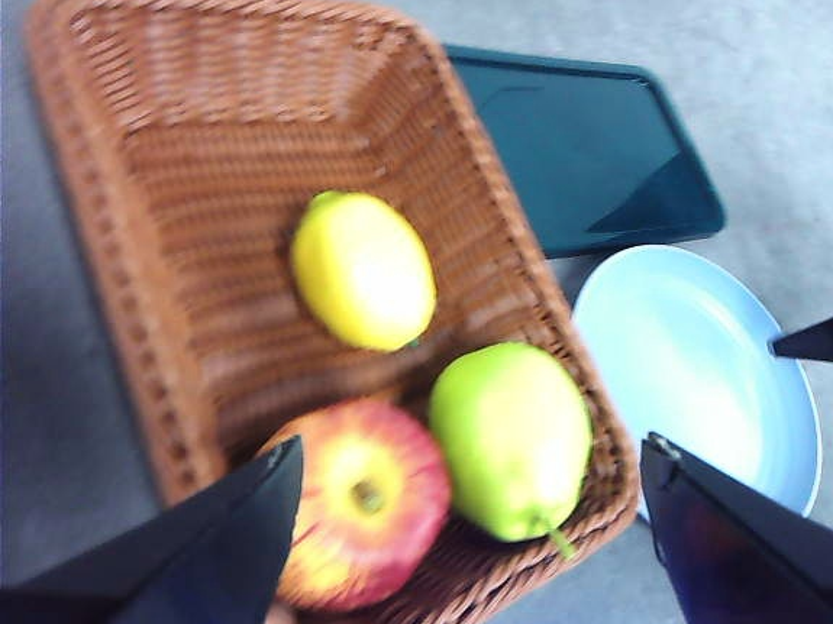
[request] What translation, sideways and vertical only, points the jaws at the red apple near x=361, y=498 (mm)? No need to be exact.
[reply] Left by 39 mm, down by 65 mm.
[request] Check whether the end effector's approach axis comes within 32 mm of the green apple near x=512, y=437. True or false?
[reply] False.
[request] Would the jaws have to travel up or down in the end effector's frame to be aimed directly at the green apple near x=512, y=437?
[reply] Down.
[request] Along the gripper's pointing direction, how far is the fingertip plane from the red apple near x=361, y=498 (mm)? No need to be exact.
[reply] ~77 mm.
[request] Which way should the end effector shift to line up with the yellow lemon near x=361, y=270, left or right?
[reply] Left.
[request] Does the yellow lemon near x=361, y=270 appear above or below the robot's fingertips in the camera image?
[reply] Above.
